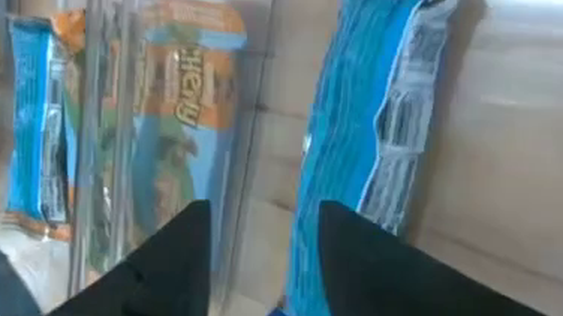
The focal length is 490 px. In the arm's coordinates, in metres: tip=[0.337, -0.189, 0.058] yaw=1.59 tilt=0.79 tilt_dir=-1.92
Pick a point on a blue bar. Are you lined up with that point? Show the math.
Blue bar: at (367, 149)
Spot straight below the gripper: (358, 189)
Offset right in the image: about 0.002 m
Offset up in the image: about 0.012 m
Image right, in the arm's axes = (cos(yaw), sin(yaw)) = (cos(1.59), sin(1.59)) = (-0.019, 1.000)
Image up, in the arm's axes = (-sin(yaw), cos(yaw)) = (-1.000, -0.019)
Move = offset right * image right + offset up * image up = 0.002 * (-0.019, 1.000) + 0.012 * (-1.000, -0.019) = (-0.012, 0.002) m
New position = tip + move = (0.337, -0.189) + (-0.012, 0.002) = (0.325, -0.187) m
Distance to move = sqrt((-0.012)^2 + 0.002^2) = 0.012 m
Lined up (within 0.02 m)? 0.012 < 0.02, so yes
